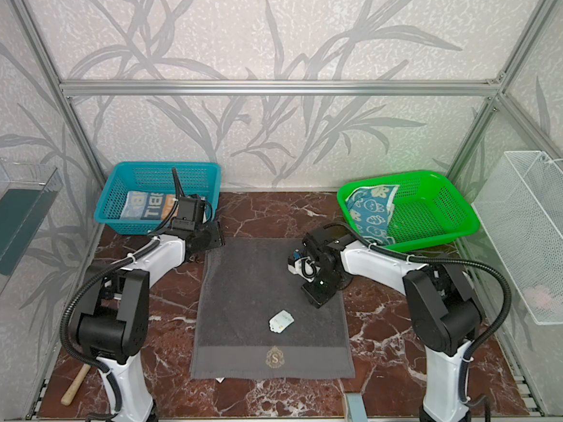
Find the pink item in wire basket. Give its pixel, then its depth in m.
(540, 296), 0.738 m
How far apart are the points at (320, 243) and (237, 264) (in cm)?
30.6
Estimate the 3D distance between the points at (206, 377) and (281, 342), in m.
0.20
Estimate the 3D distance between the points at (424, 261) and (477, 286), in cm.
60.4
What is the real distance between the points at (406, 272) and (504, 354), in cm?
56.5
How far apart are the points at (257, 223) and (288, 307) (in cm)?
32.0
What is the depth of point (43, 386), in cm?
84.9
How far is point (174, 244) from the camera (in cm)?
68.1
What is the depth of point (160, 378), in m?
0.84
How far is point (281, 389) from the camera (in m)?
0.83
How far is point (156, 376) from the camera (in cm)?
84.3
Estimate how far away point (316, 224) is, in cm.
115.0
